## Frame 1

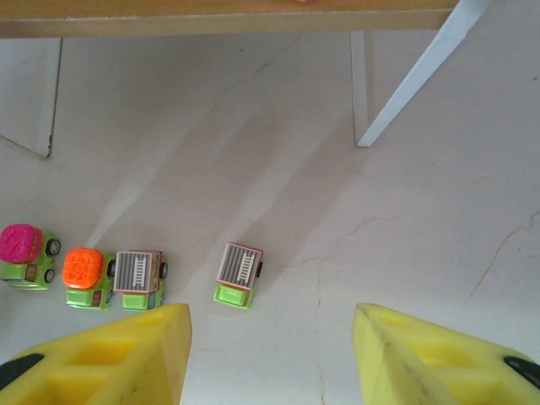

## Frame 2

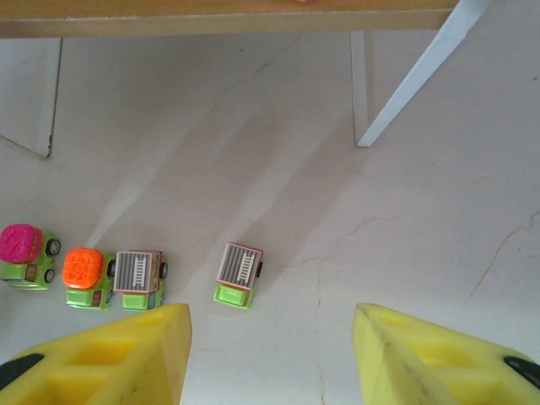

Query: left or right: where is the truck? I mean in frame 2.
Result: Left
